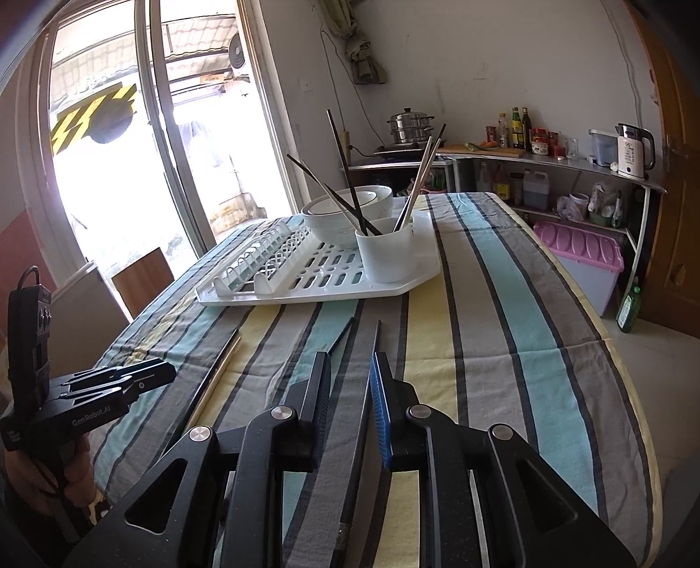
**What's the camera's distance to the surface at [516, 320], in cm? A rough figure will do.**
approximately 23 cm

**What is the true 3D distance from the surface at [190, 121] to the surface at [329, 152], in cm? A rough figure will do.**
approximately 214 cm

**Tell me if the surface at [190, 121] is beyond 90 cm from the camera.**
yes

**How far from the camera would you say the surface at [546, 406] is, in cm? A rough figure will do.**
approximately 15 cm

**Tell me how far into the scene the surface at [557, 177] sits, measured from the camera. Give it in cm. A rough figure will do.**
approximately 109 cm

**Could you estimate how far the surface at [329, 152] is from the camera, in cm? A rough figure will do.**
approximately 150 cm

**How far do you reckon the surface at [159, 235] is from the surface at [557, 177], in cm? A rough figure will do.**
approximately 219 cm

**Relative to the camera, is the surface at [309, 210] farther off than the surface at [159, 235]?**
no

